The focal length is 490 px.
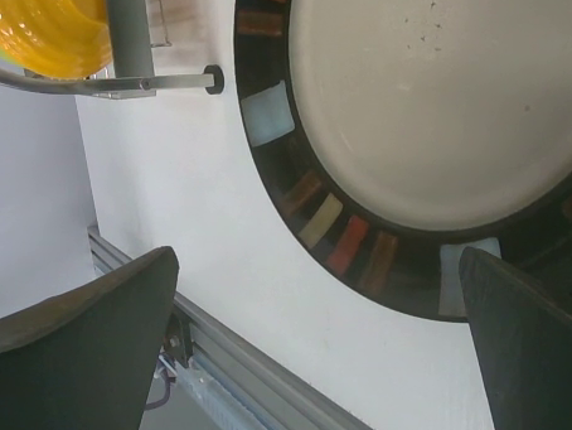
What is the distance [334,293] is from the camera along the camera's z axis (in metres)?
0.33

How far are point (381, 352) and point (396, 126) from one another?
15.8 centimetres

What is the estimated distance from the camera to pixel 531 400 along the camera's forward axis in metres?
0.10

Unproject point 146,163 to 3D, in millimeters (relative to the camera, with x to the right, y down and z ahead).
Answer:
(-162, -61, 585)

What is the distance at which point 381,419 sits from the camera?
321 millimetres

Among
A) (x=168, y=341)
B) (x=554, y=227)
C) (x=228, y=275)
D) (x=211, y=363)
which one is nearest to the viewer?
(x=554, y=227)

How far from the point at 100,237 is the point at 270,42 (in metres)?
0.68

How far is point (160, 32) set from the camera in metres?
0.47

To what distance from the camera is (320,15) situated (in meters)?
0.23

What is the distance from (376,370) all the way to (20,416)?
10.43 inches

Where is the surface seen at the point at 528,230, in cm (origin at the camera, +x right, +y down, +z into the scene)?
(8.1, 0.5, 16.0)

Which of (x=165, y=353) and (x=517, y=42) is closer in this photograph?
(x=517, y=42)

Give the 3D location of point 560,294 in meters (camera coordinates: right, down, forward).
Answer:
(0.058, 0.017, 0.100)

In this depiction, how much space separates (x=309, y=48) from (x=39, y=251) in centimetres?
75.7

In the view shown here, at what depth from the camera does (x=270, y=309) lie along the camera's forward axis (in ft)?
1.35

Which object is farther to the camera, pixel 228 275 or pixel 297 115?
pixel 228 275

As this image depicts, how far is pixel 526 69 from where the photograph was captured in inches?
6.28

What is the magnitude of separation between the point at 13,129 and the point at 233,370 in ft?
1.82

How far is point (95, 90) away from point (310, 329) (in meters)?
0.23

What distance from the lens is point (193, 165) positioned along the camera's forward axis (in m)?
0.48

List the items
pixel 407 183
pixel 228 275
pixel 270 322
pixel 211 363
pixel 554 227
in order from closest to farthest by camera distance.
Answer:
pixel 554 227 → pixel 407 183 → pixel 270 322 → pixel 228 275 → pixel 211 363

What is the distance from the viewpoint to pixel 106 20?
35.8cm

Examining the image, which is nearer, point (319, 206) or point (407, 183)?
point (407, 183)
